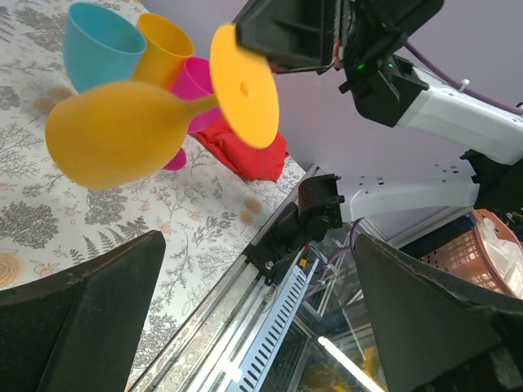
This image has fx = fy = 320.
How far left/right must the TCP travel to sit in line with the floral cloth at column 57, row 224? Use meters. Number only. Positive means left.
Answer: +0.240
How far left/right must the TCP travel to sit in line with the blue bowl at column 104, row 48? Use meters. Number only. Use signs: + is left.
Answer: +0.170
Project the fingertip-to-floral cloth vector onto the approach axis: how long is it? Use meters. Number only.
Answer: 0.137
